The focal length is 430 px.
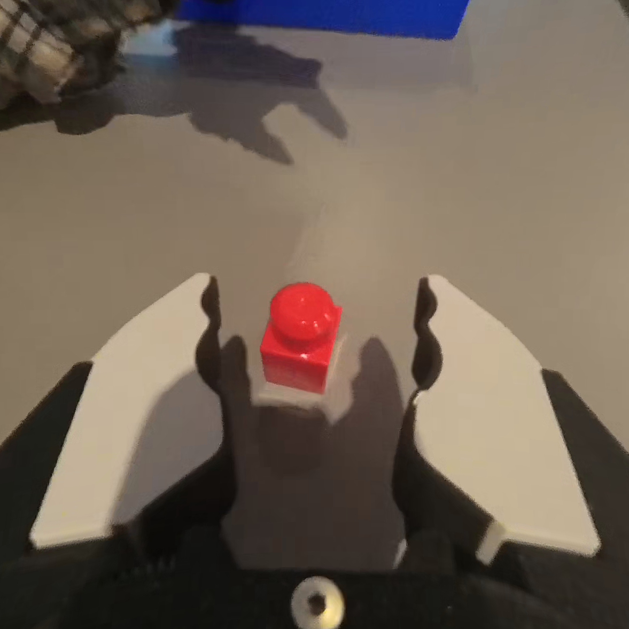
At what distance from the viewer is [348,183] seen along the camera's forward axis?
0.296 metres

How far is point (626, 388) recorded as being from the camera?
8.87 inches

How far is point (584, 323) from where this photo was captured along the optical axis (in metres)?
0.245

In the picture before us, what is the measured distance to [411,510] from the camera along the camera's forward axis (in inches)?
3.03

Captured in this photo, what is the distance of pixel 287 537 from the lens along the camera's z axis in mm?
187

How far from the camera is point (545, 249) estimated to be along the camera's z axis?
271 mm

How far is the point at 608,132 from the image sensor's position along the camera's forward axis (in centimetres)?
33.2

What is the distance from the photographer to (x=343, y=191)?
29.2 centimetres

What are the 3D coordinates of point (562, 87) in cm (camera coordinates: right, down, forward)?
(21.2, -19.4, 36.0)

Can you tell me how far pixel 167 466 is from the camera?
0.070 m

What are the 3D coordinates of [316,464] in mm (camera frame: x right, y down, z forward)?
(1, 70, 202)

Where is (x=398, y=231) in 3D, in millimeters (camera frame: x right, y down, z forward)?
(55, -54, 276)
